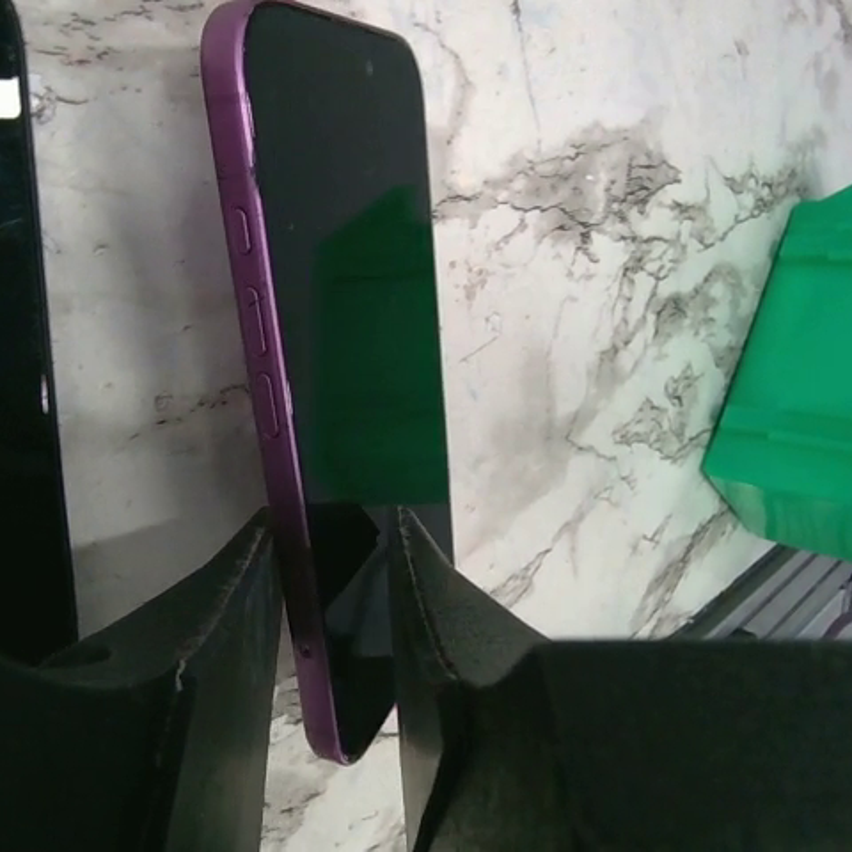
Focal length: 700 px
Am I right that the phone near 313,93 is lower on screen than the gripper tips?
nope
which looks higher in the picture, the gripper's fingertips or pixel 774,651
the gripper's fingertips
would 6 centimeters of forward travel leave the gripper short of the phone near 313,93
nope
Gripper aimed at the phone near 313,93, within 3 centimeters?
nope
